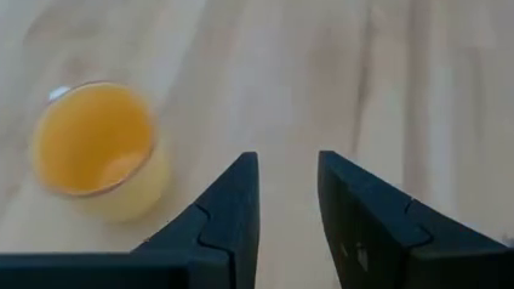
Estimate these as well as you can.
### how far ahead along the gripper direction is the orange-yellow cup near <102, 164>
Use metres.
0.196 m

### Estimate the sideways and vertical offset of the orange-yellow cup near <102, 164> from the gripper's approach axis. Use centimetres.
13.6 cm left and 11.4 cm down

